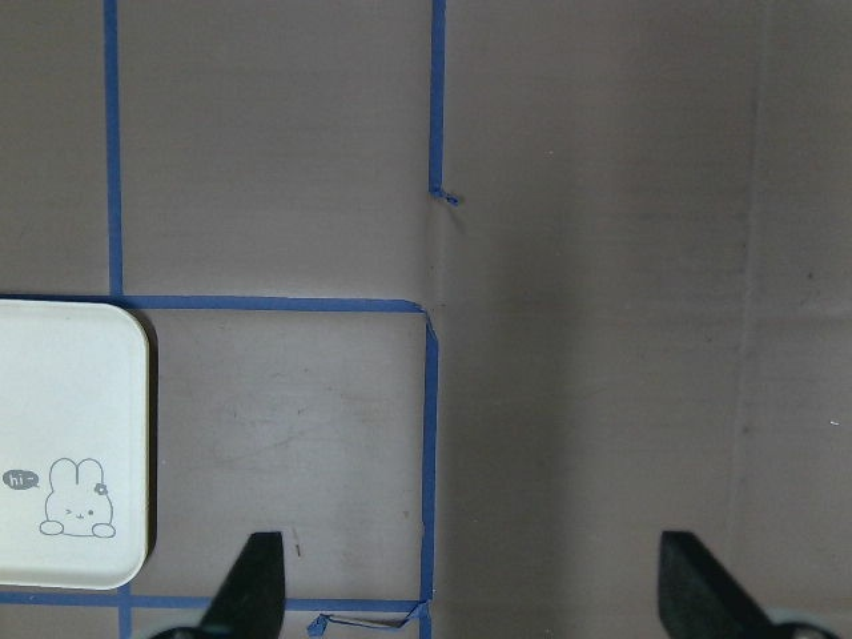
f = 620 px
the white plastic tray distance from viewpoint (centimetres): 47.3
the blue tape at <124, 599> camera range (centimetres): 49.1
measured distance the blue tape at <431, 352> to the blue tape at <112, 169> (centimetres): 27.6
